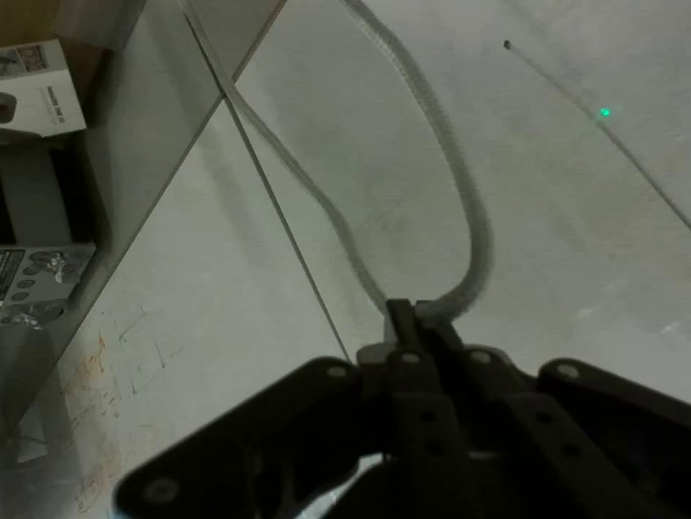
[request] Checking: how far is the spot at pixel <15, 266> from my camera right now in centimetres? Just the number.
[reply] 73.5
[request] Tell me which of the spot at pixel <232, 135> and the spot at pixel <366, 132> is more distant from the lens.
[reply] spot at pixel <232, 135>
[request] What distance separates the spot at pixel <188, 72> from the camera in centimetres? Just the number.
[reply] 63.4
[request] Camera-to-spot at pixel <308, 60> range in centimetres? Just the number.
[reply] 49.0
[request] Give the depth of the spot at pixel <481, 143> relative to the camera. [centimetres] Just the number.
[reply] 37.0
[request] Can you estimate how far the spot at pixel <188, 72> is from the spot at pixel <366, 132> in centimetres? Just the number.
[reply] 30.5
